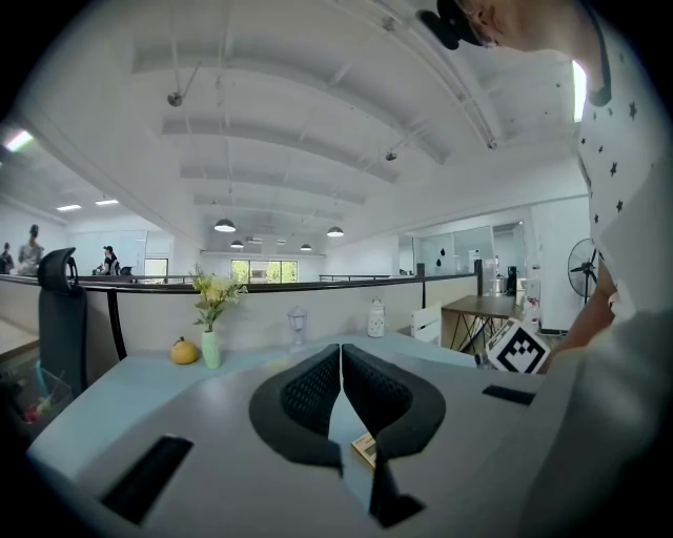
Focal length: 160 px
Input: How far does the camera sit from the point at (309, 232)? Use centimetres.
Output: 631
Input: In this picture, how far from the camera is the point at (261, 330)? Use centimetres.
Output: 59
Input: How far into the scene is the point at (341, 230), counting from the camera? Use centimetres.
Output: 476
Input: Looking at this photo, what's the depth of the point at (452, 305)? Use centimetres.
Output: 134
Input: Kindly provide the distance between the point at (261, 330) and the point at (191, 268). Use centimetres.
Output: 589
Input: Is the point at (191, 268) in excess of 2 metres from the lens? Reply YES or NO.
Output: YES
